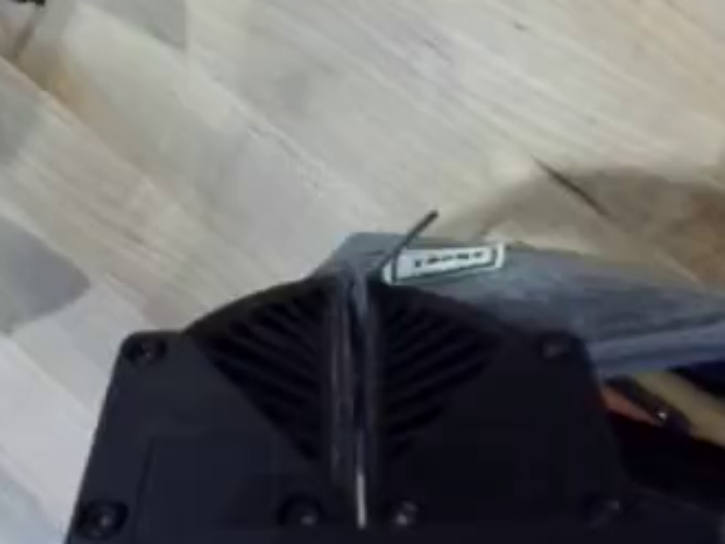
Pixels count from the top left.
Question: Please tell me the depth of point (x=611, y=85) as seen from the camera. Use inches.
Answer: ~10.7 inches.

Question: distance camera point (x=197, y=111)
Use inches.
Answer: ~12.1 inches.

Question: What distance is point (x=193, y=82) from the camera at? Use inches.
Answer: ~12.1 inches.

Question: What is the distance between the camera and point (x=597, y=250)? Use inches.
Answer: ~10.9 inches.

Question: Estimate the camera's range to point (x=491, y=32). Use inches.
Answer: ~11.0 inches.

